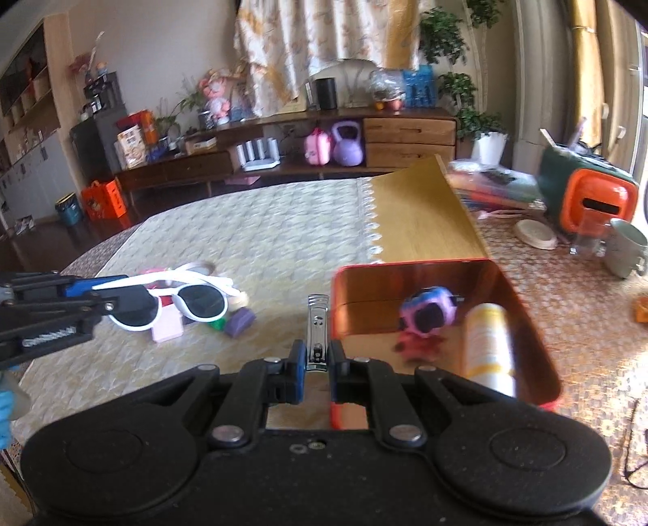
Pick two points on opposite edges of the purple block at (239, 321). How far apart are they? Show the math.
True span ≈ 3.8 cm
Endpoints: (227, 334), (250, 310)
Span in pixels = sqrt((250 - 227)^2 + (334 - 310)^2) = 33 px
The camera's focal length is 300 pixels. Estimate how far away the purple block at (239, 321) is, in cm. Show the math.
Distance from the camera = focal length * true span / span in pixels = 300 * 3.8 / 33 = 34.5 cm
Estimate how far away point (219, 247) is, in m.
0.494
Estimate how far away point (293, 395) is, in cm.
10.0
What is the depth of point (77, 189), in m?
2.175
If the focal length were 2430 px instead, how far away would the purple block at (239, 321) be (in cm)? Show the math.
Distance from the camera = focal length * true span / span in pixels = 2430 * 3.8 / 33 = 279.8 cm
